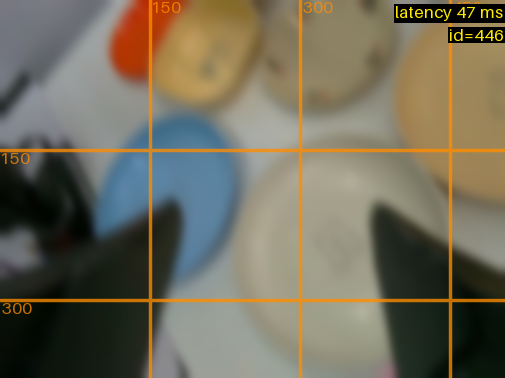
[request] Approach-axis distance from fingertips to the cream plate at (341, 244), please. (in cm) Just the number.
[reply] 9.9
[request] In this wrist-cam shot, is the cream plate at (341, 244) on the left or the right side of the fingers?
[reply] right
